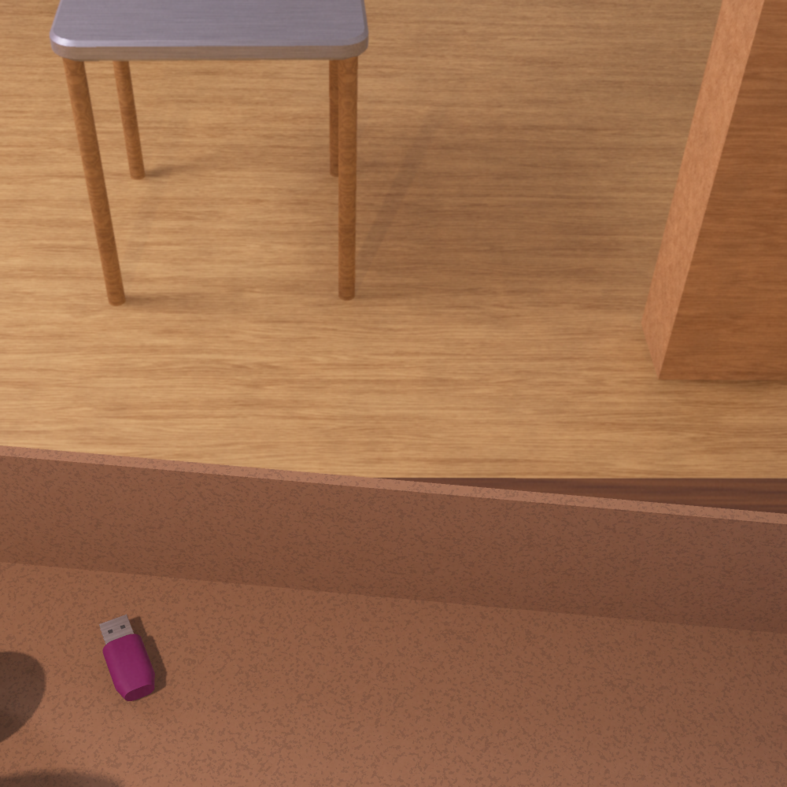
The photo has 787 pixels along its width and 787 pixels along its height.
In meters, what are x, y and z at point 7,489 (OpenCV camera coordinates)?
(-0.161, 0.040, 0.446)

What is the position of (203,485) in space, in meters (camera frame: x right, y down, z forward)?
(-0.077, 0.037, 0.434)

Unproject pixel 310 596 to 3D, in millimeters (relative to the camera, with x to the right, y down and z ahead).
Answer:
(-37, 90, 474)

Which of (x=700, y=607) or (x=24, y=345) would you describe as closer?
(x=700, y=607)

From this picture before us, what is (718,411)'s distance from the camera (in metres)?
1.634

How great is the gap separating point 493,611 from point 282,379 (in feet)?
3.951

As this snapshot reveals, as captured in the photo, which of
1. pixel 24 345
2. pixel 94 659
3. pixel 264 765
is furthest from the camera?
pixel 24 345

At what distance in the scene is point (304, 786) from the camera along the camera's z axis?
411mm

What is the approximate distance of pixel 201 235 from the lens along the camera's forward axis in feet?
6.286

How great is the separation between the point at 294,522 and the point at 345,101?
1.198 meters

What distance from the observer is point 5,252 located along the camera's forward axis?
73.24 inches

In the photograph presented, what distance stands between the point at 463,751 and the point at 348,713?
4.9cm

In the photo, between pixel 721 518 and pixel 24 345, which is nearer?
pixel 721 518

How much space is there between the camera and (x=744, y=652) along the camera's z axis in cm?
46.1

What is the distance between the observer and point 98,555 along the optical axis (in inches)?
18.58

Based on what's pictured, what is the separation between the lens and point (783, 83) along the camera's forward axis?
4.370 feet

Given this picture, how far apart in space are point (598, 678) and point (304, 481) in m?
0.149

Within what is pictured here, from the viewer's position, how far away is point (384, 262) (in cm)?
187.7

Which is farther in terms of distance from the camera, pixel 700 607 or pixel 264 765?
pixel 700 607

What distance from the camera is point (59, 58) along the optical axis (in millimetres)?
2380

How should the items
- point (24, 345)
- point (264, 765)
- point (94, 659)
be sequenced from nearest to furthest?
point (264, 765) < point (94, 659) < point (24, 345)

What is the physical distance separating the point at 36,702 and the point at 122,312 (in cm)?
137.9

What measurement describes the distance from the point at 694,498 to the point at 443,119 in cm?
182.9
